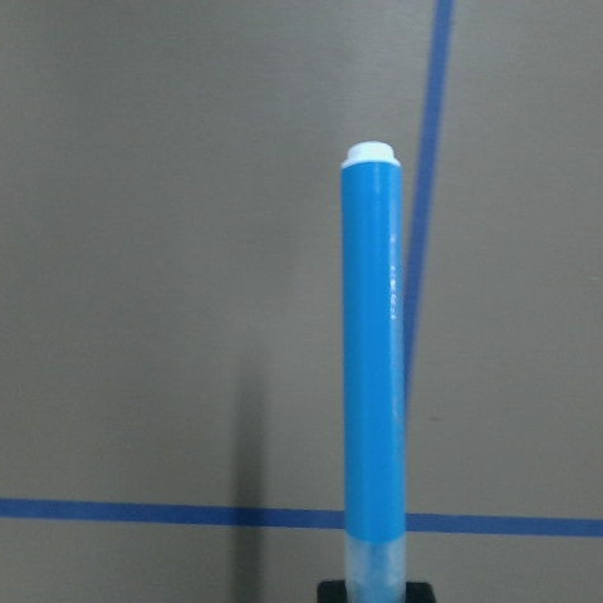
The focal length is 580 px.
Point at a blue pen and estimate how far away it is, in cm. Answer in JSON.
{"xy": [369, 170], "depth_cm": 13.5}
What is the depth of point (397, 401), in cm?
13.6
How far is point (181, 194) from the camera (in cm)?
30.5
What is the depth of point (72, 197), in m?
0.298
